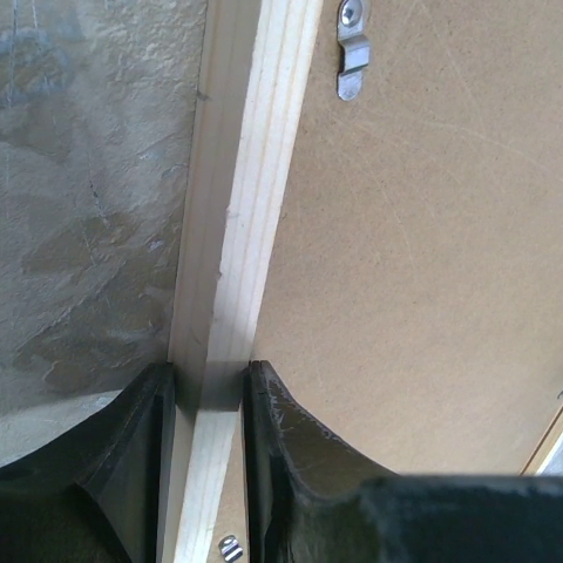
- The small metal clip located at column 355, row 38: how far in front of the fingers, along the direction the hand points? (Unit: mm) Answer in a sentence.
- In the gripper's forward direction, the gap from the tips to the small metal clip located at column 355, row 38 measures 50 millimetres.
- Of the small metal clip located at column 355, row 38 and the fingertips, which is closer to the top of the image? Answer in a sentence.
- The small metal clip located at column 355, row 38 is closer to the top edge than the fingertips.
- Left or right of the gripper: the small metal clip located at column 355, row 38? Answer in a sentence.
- Horizontally, the small metal clip located at column 355, row 38 is offset from the gripper to the right.
